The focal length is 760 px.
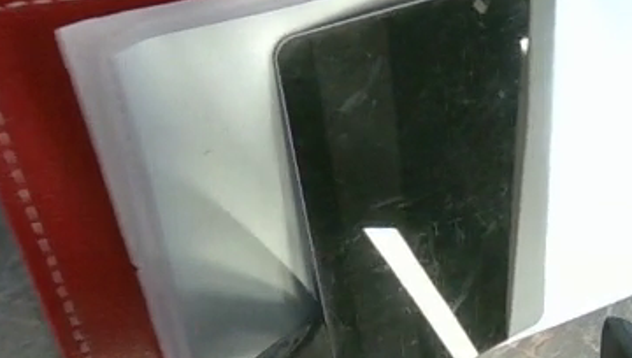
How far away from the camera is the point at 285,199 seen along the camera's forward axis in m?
0.136

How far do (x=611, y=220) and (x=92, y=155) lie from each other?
114 mm

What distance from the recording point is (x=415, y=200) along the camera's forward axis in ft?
0.468

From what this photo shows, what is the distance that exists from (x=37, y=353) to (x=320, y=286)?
1.89 inches

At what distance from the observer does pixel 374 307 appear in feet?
0.496

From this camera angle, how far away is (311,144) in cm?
13.0

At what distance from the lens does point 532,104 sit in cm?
14.4

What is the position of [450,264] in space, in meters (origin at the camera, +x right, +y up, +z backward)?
(0.028, -0.017, -0.154)

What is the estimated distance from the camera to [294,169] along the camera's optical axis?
0.132 m

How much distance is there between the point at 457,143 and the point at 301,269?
0.122 ft

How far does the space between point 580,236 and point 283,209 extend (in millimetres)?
74

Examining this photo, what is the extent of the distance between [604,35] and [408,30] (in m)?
0.046

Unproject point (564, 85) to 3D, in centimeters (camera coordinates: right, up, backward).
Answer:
(4.9, 1.9, -14.6)

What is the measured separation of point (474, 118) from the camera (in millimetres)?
140

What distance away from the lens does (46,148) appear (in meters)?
0.119

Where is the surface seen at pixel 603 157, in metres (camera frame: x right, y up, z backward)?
(0.063, 0.005, -0.160)

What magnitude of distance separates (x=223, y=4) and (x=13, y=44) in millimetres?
28

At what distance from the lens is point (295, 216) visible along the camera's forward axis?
0.138 meters
